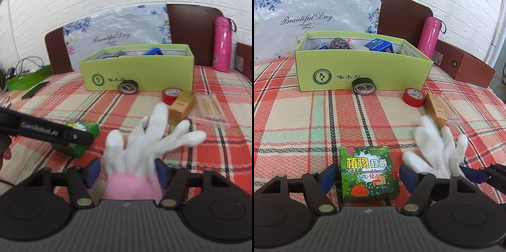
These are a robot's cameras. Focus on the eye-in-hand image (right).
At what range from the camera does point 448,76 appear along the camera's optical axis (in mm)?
469

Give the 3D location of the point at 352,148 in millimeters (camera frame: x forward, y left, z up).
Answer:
(154, 29, -25)

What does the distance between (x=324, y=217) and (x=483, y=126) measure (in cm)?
40.0

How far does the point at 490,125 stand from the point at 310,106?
1.491 ft

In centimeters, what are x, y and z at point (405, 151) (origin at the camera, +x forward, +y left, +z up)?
(20.4, -3.7, -3.6)

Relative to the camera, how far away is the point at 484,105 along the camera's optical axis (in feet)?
1.366

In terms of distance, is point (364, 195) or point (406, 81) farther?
point (406, 81)

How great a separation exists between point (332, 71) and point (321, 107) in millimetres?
70

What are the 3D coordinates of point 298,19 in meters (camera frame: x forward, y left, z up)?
(0.308, 0.247, 0.346)

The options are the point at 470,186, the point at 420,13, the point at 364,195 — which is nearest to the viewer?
the point at 470,186

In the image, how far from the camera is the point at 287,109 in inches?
8.27

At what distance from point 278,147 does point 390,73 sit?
24.0 cm

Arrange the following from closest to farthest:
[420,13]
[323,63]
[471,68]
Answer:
[323,63]
[420,13]
[471,68]

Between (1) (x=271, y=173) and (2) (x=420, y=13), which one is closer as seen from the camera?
(1) (x=271, y=173)

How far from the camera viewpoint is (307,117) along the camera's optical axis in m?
0.207

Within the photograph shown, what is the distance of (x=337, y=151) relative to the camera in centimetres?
17.8

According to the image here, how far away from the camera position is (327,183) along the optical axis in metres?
0.102

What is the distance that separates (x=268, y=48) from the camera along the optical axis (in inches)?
12.99

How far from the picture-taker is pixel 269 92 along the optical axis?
23.1 cm

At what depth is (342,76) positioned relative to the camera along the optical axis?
25.3cm

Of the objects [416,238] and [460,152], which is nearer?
[416,238]

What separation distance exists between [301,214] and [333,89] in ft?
0.832

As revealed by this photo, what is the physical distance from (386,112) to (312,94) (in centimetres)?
14.4
